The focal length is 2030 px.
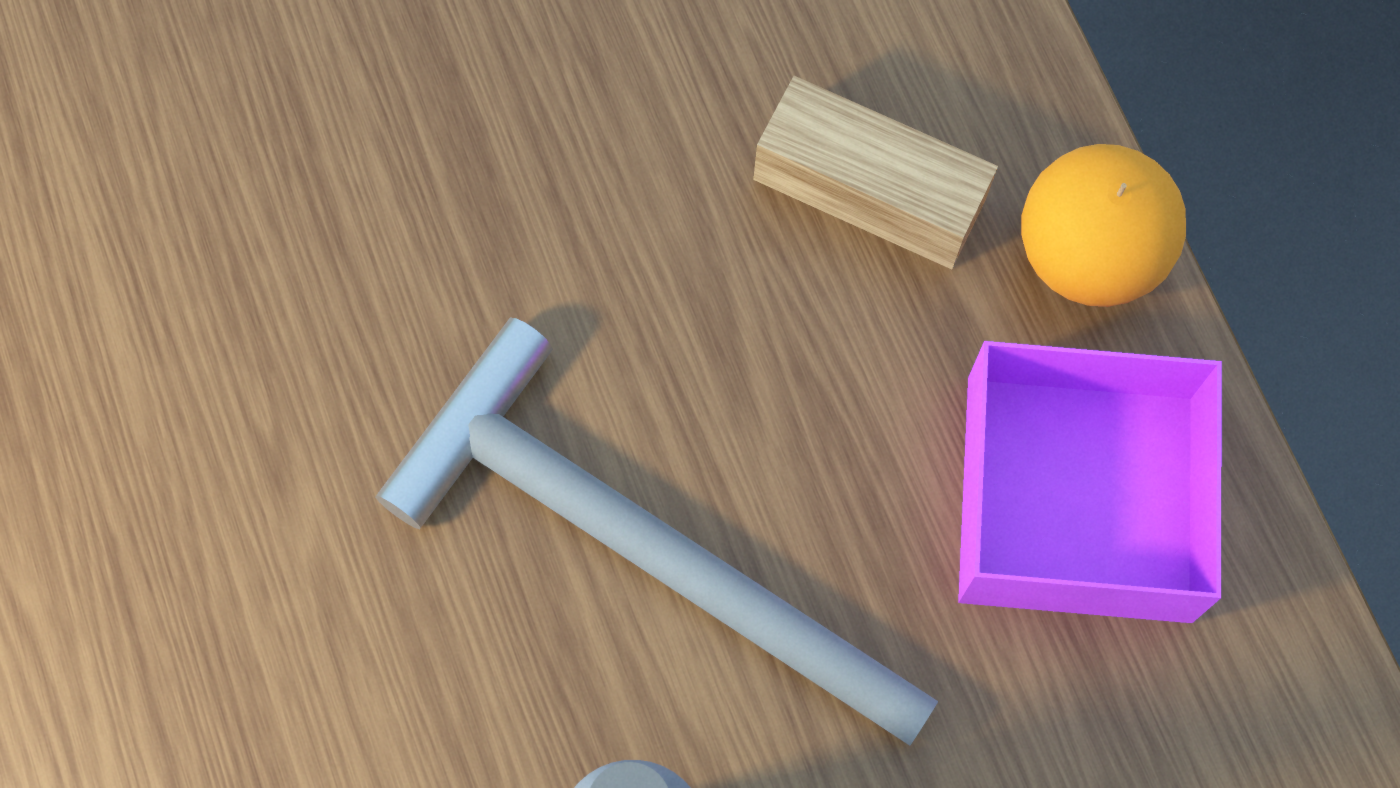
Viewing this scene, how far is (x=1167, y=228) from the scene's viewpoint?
38.40 inches

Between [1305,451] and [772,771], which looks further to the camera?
[1305,451]

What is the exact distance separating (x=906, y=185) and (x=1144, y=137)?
3.359 ft

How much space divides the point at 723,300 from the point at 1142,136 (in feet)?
3.427

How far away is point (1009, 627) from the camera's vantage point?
3.205 feet

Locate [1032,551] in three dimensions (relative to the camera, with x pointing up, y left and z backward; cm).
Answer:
(-7.6, -16.1, -98.6)

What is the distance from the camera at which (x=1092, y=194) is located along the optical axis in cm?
97.2

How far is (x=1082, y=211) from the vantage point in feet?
3.186

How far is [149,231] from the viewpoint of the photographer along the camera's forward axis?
3.394 ft

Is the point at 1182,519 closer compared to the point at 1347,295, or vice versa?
the point at 1182,519

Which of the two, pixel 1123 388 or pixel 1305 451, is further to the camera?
pixel 1305 451

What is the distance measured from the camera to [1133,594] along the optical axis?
936mm

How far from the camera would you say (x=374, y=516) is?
988 millimetres

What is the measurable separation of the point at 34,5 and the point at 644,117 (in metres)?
0.329

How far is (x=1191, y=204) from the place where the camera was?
1.943 meters

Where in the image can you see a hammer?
(630, 531)

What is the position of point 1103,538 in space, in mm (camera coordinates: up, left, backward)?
(-70, -196, -989)

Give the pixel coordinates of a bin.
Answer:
[1092,483]

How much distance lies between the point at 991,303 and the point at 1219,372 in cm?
12.4
